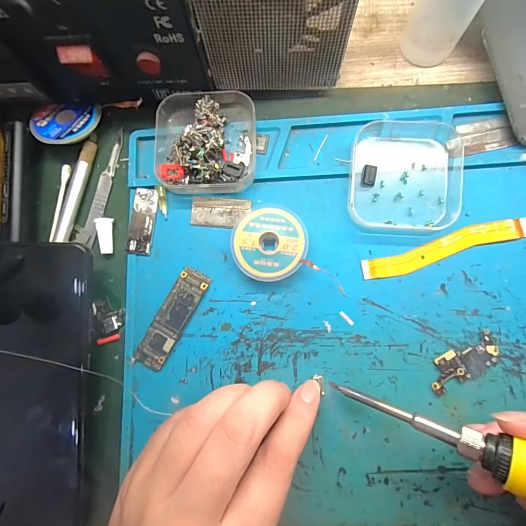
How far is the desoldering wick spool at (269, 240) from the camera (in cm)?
19.4
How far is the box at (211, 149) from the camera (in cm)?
20.1
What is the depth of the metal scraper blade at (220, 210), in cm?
20.5
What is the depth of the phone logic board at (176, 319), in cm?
19.5
